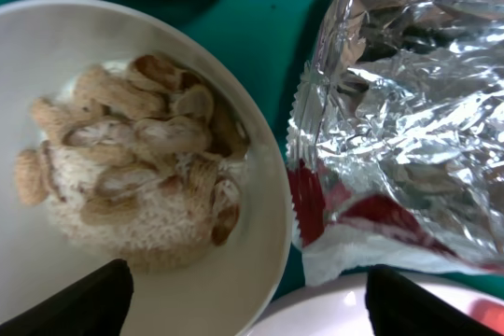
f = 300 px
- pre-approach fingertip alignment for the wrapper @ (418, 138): 5 cm to the right, 4 cm up
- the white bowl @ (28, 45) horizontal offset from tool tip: 6 cm to the left
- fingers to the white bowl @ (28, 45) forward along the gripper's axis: 2 cm
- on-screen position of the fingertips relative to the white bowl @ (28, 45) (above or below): below
